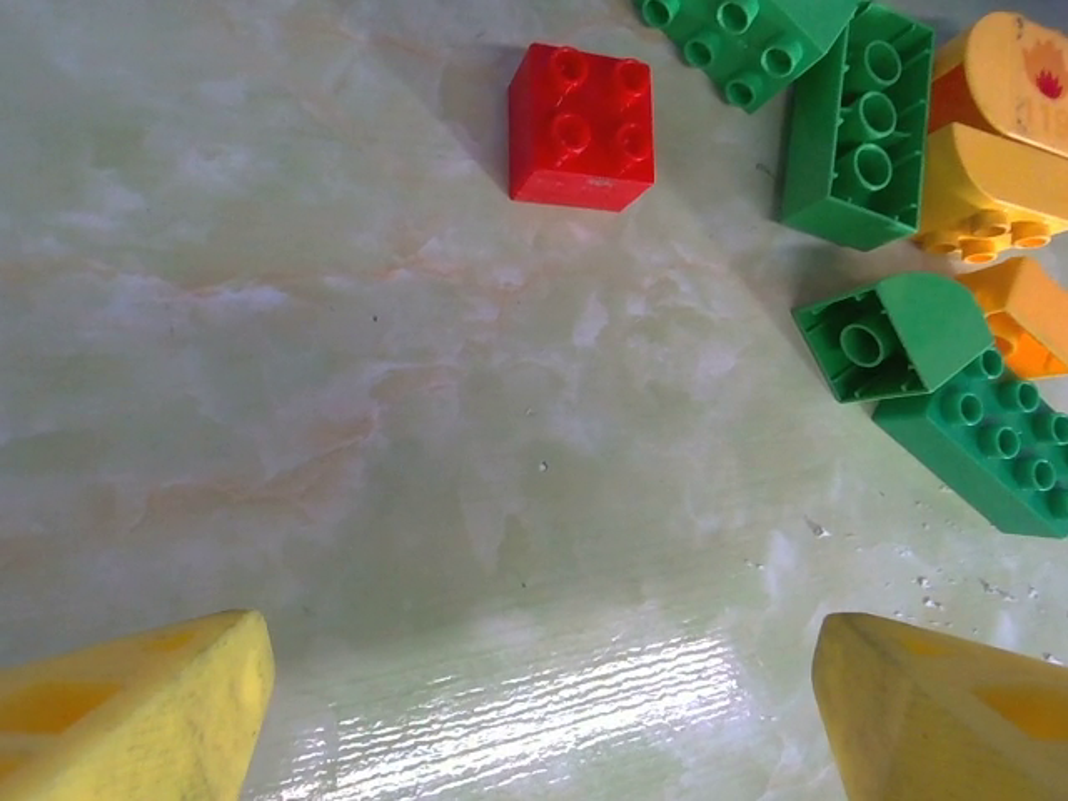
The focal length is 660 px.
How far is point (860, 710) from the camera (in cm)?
8.1
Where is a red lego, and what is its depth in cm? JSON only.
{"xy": [579, 107], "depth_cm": 15.3}
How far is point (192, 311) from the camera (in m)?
0.143
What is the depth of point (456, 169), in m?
0.164
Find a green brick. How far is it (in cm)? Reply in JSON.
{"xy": [855, 157], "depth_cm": 17.7}
